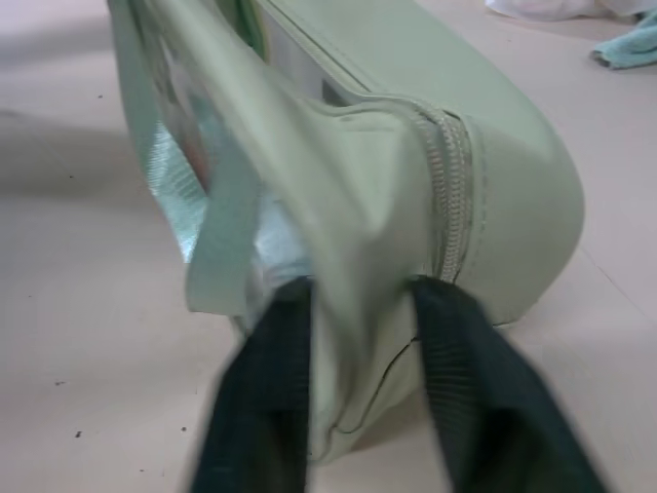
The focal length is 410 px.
Input: Measure the surface at 522,357 to the surface at 348,340, straight line. Report lengths in cm.
Output: 3.4
Input: From where this photo was taken, how far away is the surface at 472,343? Report lengths in cm.
Output: 7.0
Input: Quick one: depth of the surface at 369,130? Report lengths in cm.
Output: 9.3
Input: How far away does the surface at 370,181 sit from the point where this was shot? Report lengths in cm.
Output: 8.9
Input: What's the depth of the surface at 522,357 in this frame? Report lengths in cm.
Output: 7.0
Input: The surface at 145,124 is it farther from camera than the surface at 348,340? Reply YES or NO.
Output: YES
